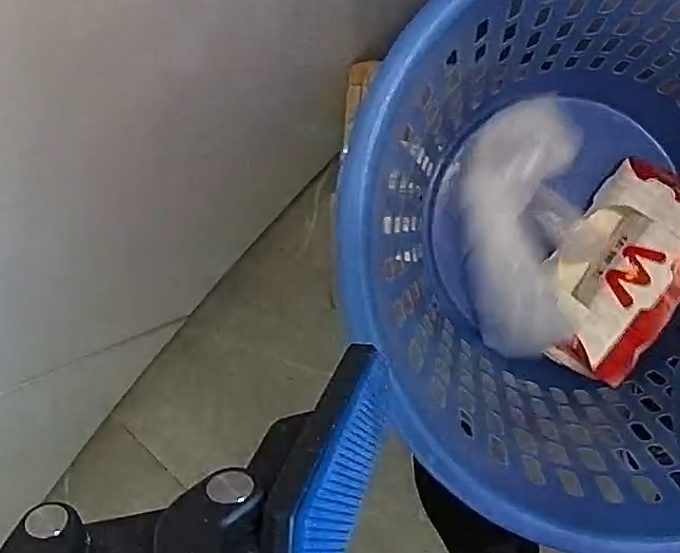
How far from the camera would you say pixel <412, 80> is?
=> 21.7 cm from the camera.
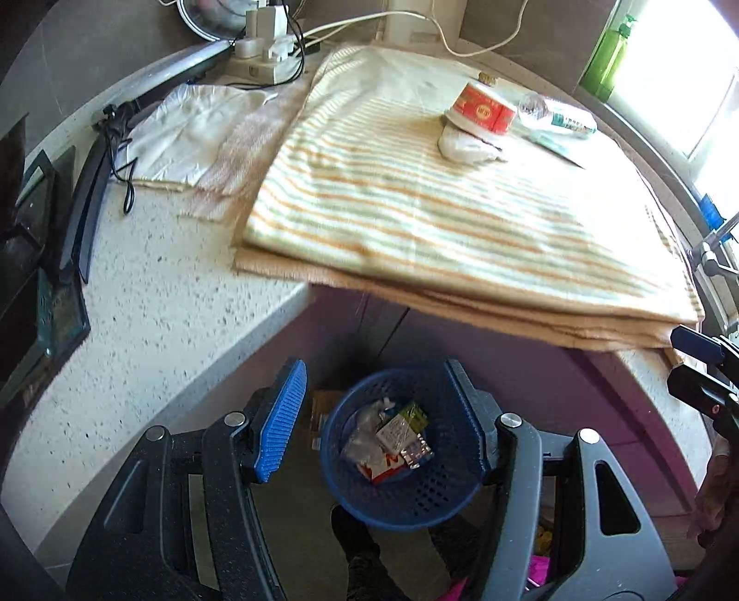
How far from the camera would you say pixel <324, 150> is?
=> 19.7 cm from the camera.
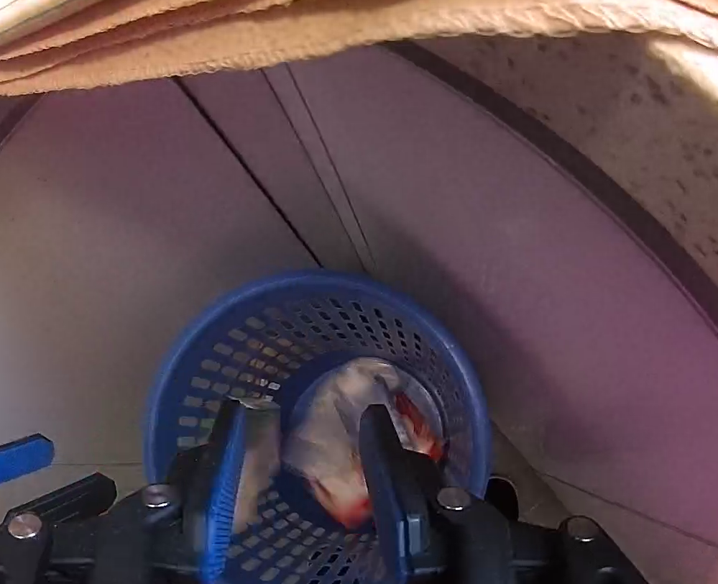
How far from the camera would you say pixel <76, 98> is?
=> 19.5 cm from the camera.
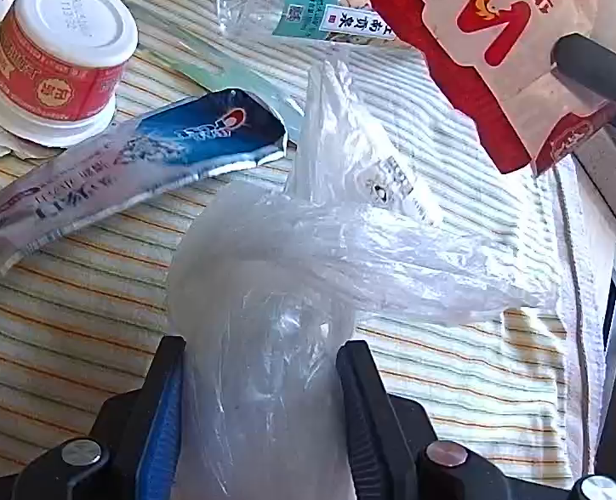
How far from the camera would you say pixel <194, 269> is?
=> 12.2 cm from the camera.
